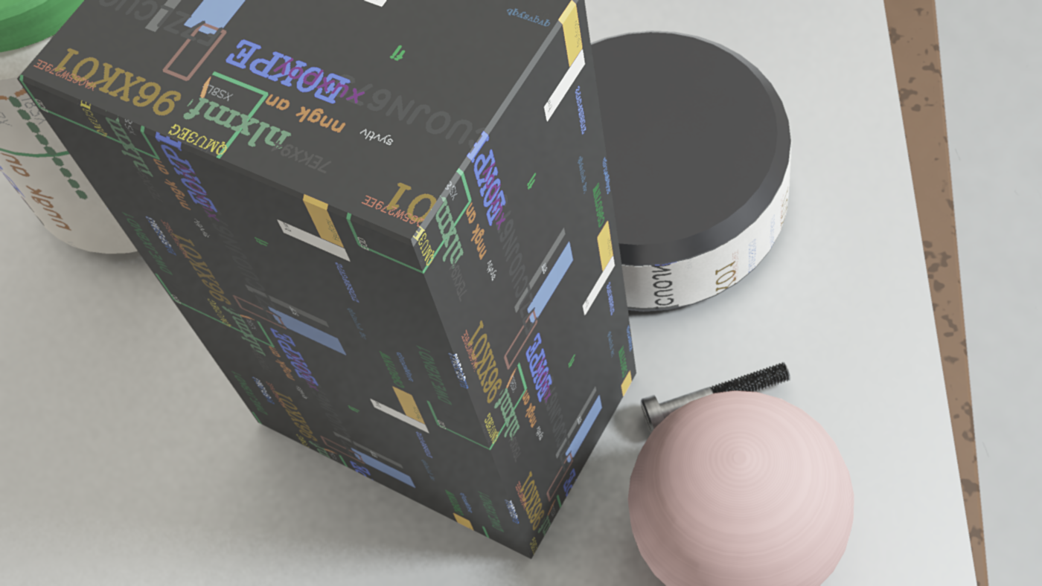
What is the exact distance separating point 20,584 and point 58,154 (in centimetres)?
12.5

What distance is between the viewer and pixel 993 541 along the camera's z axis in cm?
136.5

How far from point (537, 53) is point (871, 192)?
0.198 meters

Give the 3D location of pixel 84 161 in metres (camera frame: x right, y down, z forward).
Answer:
(-0.093, -0.028, 0.299)

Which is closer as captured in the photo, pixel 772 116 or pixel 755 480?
pixel 755 480

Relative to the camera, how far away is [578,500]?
15.48 inches

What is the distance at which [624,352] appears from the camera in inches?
15.36

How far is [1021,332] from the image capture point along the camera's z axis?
147.1cm

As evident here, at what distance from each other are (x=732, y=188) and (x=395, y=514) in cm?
13.3

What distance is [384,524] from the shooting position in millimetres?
397

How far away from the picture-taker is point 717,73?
1.371ft

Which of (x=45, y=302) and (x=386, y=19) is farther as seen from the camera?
(x=45, y=302)

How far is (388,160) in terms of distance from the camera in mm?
255

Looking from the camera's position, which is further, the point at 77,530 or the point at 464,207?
the point at 77,530

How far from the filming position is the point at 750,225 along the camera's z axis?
395mm

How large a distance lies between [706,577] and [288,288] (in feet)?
0.402

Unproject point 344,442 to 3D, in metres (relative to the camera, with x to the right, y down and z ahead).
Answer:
(-0.049, 0.041, 0.385)
